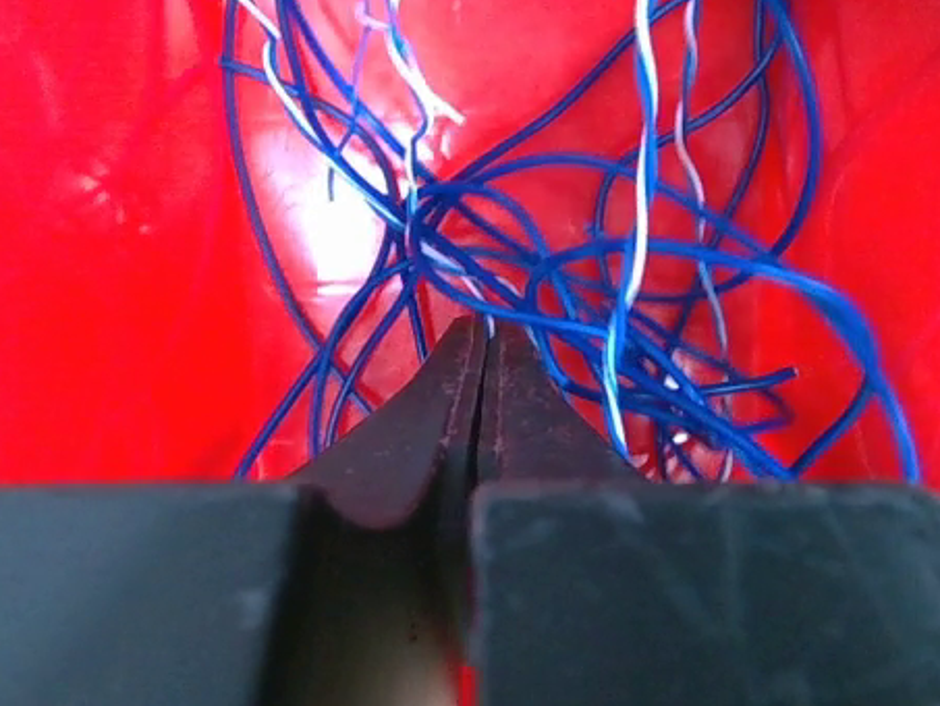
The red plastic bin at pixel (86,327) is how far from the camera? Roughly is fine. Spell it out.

Eleven centimetres

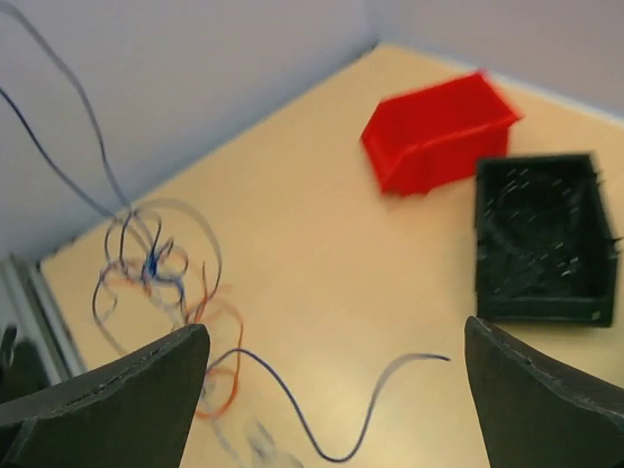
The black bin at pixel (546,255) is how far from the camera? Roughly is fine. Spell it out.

Forty-seven centimetres

